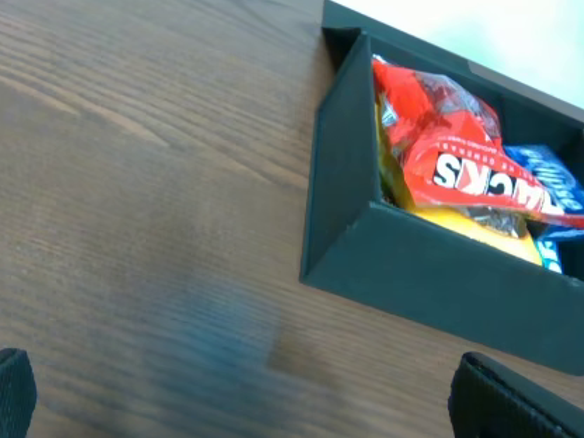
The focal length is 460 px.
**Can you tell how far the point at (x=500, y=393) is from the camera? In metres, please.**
0.083

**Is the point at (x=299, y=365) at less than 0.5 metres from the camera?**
Yes.

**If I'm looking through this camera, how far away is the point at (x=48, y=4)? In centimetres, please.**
33.6

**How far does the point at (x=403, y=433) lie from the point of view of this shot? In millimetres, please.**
242

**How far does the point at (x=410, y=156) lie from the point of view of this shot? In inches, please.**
10.4

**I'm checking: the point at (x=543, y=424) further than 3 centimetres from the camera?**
Yes.

